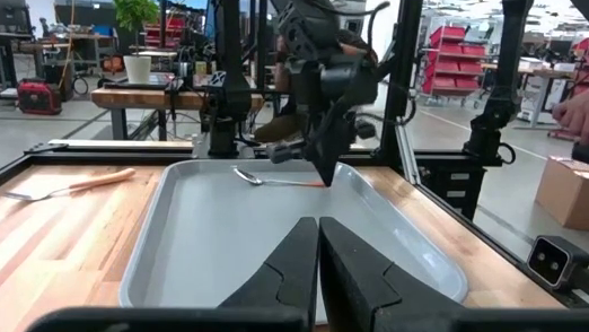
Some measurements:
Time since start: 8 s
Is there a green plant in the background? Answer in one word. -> Yes
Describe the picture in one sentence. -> A robot gripper reaches over a grey tray holding a spoon on a wooden table, with a fork to the left, another robot arm opposite and a workshop behind.
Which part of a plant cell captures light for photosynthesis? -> The chloroplast
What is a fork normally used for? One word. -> Eating
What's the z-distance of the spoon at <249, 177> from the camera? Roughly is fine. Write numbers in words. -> Sixty-eight centimetres.
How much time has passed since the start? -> 8 seconds have passed since the start.
